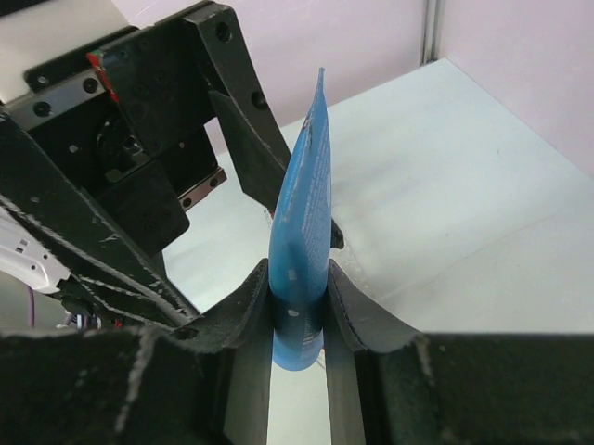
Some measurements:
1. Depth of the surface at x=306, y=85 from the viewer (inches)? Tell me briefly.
From the lens, the surface at x=306, y=85 is about 30.6 in away.
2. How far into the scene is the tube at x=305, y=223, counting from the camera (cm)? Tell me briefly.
In camera coordinates, the tube at x=305, y=223 has a depth of 8.9 cm.
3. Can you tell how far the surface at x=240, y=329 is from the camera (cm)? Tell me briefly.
Looking through the camera, the surface at x=240, y=329 is about 7.9 cm away.
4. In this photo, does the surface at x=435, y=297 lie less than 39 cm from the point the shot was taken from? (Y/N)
N
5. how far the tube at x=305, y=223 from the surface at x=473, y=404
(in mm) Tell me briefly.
The Euclidean distance from the tube at x=305, y=223 to the surface at x=473, y=404 measures 62 mm.
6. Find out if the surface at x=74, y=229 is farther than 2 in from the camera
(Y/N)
Y
